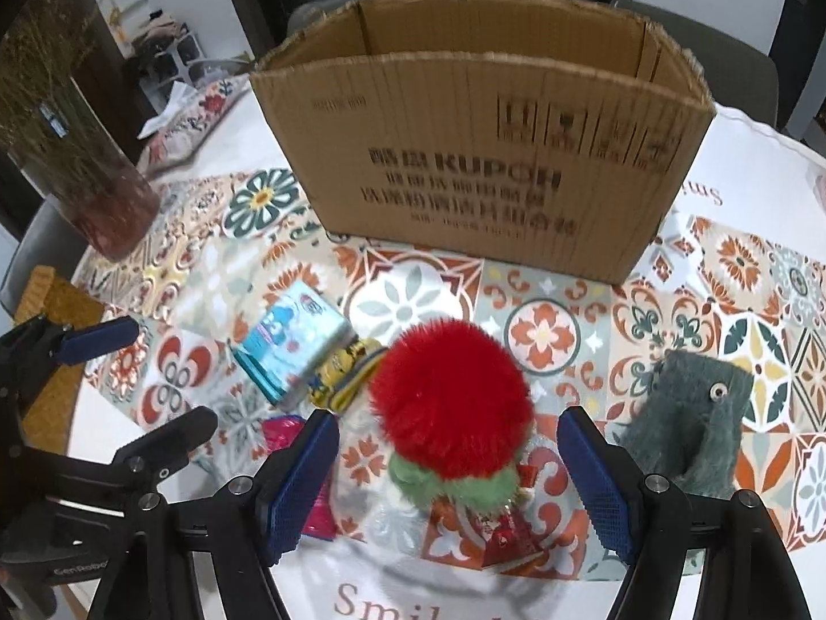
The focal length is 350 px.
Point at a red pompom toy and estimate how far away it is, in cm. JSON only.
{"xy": [452, 403], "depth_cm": 14.2}
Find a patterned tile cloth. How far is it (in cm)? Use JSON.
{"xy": [712, 290], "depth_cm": 22.2}
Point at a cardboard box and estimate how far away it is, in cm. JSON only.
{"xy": [531, 130], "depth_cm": 13.7}
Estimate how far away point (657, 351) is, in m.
0.21
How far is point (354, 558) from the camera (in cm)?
17.0
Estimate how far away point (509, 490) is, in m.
0.15
